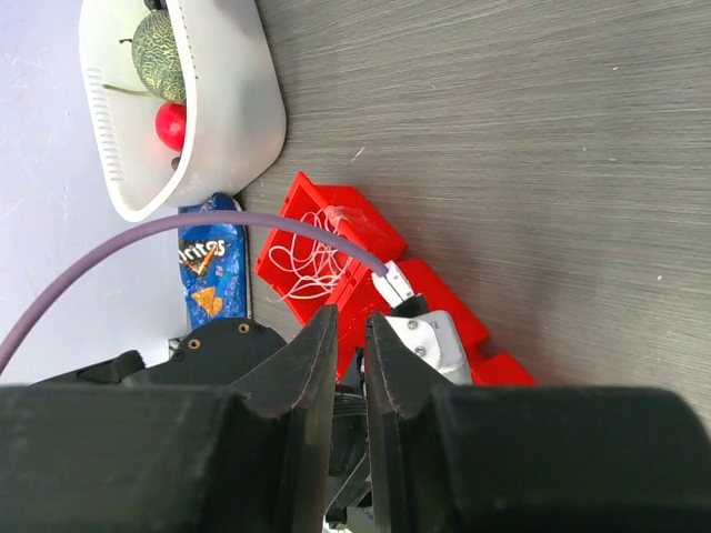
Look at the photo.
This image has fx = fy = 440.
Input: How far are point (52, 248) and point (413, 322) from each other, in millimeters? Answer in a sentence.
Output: The vector from point (52, 248) to point (413, 322) has a length of 719 mm.
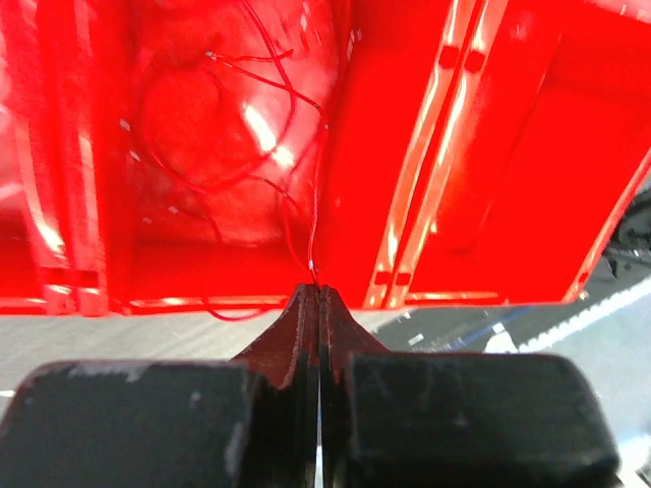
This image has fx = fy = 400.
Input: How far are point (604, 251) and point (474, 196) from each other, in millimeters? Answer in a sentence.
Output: The vector from point (604, 251) to point (474, 196) has a length of 155 mm.
